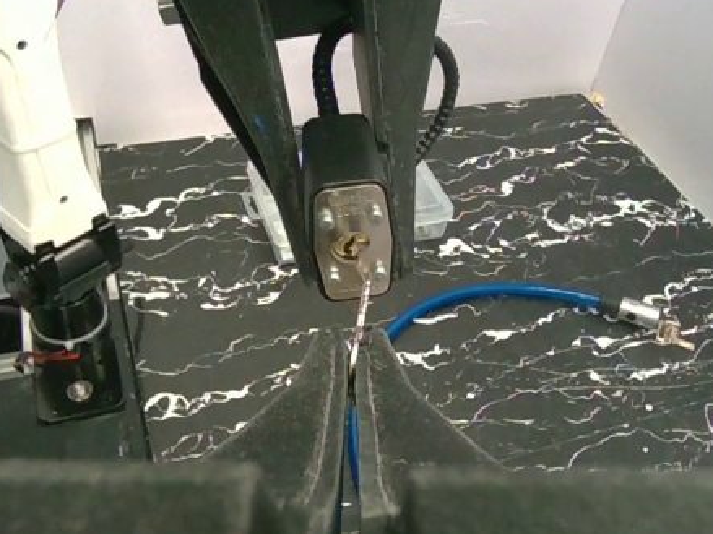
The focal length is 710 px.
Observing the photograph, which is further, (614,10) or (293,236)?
(614,10)

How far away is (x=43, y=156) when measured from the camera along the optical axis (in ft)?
1.557

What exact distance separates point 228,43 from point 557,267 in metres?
0.681

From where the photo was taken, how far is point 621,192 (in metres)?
0.897

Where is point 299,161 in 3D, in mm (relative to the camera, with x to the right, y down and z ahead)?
(-14, -27, 177)

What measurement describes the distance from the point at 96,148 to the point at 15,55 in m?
0.438

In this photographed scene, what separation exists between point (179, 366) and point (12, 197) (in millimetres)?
215

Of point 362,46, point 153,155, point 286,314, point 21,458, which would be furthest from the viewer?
point 153,155

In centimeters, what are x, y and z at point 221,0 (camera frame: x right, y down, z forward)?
(-2.9, -5.8, 15.1)

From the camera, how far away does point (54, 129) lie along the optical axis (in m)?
0.469

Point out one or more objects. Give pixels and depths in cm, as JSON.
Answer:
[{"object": "mostly hidden key", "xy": [366, 294], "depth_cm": 16.5}, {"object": "lock", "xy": [350, 239], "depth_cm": 15.5}]

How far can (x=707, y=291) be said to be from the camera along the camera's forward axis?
2.585 feet

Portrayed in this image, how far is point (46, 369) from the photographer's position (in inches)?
23.68

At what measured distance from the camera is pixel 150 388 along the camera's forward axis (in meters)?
0.620

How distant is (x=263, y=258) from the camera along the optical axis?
2.436 ft

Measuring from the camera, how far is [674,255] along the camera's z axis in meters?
0.822

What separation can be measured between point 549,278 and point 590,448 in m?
0.208

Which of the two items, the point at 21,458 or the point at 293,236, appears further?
the point at 21,458
